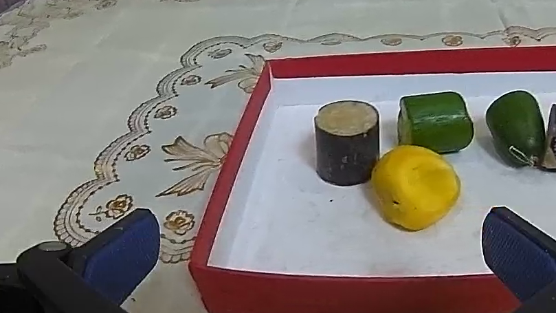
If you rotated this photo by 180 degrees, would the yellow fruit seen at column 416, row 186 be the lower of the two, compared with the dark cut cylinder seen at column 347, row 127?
no
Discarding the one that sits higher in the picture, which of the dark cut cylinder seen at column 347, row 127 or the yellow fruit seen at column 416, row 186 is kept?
the yellow fruit
